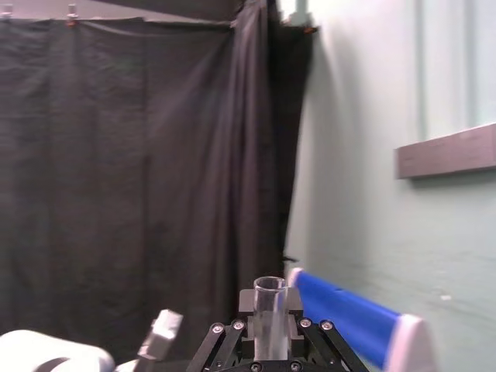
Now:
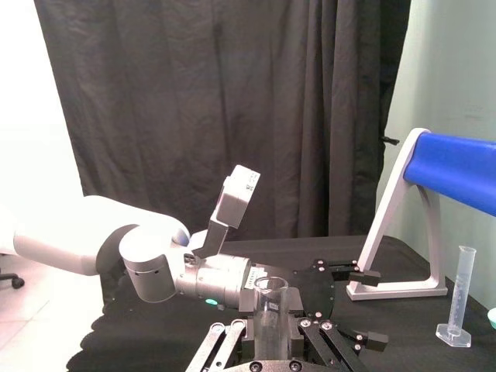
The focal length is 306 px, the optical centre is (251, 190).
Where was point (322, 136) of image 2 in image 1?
[232, 256]
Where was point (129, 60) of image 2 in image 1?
[57, 176]
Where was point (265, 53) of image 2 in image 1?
[187, 182]
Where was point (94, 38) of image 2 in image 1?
[23, 154]
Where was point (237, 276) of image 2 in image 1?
out of view
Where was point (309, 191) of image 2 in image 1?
[221, 307]
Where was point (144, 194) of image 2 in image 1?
[46, 311]
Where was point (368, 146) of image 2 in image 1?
[269, 268]
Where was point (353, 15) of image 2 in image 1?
[256, 168]
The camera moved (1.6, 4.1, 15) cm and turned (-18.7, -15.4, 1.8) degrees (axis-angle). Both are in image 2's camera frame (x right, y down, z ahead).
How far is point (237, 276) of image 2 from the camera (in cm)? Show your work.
Same point in image 1: out of view, so can't triangulate
Depth by eye ~ 33.3 cm
